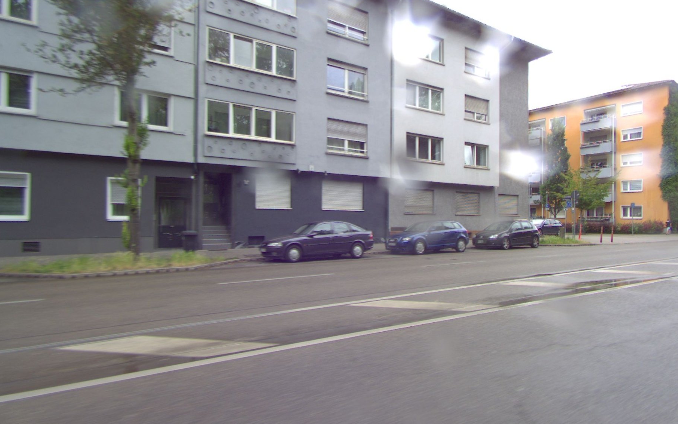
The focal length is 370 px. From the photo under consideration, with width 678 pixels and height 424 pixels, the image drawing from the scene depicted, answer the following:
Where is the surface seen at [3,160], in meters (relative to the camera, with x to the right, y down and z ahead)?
(-11.03, -1.62, 12.18)

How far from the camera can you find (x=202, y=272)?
9.34 m

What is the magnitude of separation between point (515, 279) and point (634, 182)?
4391 cm

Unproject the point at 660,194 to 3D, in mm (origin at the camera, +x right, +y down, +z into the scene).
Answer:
(33897, -1752, 38479)

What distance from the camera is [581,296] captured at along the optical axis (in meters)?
6.55

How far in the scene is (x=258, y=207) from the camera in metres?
16.9

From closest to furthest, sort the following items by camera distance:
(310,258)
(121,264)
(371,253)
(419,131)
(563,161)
(121,264), (310,258), (371,253), (419,131), (563,161)

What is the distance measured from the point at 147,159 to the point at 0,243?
5179 mm

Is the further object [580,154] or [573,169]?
[580,154]

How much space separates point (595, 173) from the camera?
4234 cm

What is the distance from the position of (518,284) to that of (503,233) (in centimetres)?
1216

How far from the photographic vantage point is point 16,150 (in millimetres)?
12371

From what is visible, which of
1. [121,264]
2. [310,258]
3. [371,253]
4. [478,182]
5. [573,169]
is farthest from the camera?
[573,169]

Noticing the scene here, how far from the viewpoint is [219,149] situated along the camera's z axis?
1549 cm

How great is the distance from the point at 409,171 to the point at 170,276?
1506 cm

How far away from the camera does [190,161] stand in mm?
15160

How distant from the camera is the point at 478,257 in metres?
12.7

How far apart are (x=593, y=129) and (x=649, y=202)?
10215 millimetres

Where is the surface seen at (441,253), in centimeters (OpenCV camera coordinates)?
(396, 154, 1412)

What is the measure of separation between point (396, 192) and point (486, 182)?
308 inches

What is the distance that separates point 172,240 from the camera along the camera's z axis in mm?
16004

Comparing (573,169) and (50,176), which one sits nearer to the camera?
(50,176)
